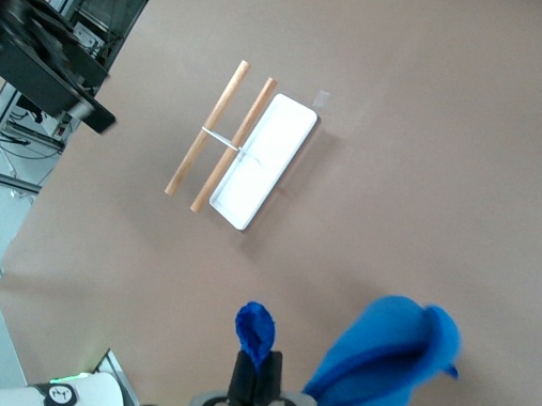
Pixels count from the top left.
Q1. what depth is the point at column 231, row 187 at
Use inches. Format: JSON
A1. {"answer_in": 30.6}

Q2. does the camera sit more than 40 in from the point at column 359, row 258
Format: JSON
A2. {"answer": false}

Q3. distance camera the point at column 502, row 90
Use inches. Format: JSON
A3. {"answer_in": 21.5}

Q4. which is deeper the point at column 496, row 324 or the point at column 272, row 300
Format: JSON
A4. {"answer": "point at column 272, row 300"}

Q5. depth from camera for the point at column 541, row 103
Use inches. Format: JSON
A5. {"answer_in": 20.2}

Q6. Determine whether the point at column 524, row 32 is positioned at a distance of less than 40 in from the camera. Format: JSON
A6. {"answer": true}

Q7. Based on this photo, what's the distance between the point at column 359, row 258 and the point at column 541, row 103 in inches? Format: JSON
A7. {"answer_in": 12.2}

